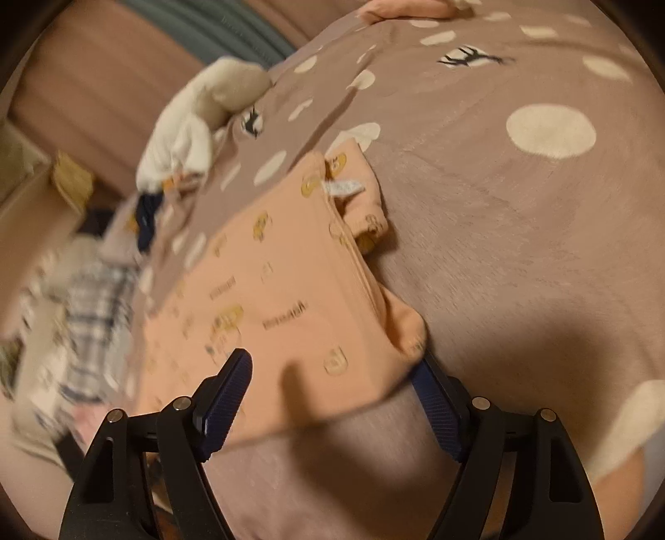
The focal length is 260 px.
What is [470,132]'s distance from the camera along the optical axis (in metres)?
0.135

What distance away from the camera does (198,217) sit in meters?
0.489

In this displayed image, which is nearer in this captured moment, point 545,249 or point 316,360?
point 545,249

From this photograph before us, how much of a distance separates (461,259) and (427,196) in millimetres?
48

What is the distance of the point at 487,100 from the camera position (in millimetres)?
137

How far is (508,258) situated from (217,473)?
22.2 centimetres

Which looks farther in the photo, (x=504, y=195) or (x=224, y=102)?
(x=224, y=102)

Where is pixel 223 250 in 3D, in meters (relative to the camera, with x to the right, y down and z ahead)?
(-0.102, -0.033, 0.224)

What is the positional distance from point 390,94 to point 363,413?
30.6 cm

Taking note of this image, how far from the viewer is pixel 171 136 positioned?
49.9cm

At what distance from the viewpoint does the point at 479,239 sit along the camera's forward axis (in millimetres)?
106

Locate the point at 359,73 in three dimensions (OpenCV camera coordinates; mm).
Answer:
(46, -363, 327)

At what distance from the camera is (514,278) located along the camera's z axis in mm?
89

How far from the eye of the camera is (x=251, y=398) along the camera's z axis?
14.3 centimetres

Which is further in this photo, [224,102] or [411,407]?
[224,102]

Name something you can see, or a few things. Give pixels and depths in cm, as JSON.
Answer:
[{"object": "white label", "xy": [342, 188], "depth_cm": 15.5}]

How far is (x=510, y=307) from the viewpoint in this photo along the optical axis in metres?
0.086

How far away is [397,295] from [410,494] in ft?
0.305
